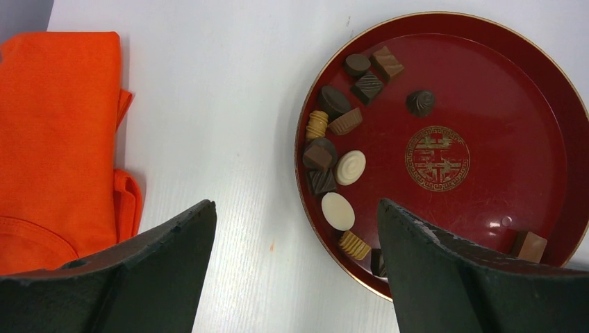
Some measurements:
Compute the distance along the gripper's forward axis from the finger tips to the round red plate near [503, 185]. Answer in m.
0.103 metres

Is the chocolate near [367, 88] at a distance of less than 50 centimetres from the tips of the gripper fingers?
Yes

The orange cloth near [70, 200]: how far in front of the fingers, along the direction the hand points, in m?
0.079 metres

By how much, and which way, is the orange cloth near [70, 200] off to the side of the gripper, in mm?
220 millimetres left

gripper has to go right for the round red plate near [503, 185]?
Yes

